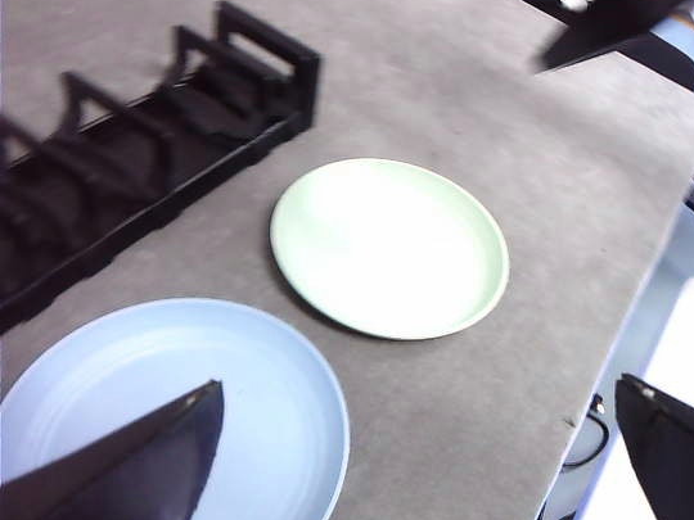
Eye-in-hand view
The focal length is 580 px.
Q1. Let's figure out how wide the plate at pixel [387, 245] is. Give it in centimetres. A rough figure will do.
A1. About 21cm.

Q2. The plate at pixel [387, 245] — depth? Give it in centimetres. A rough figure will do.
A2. About 51cm.

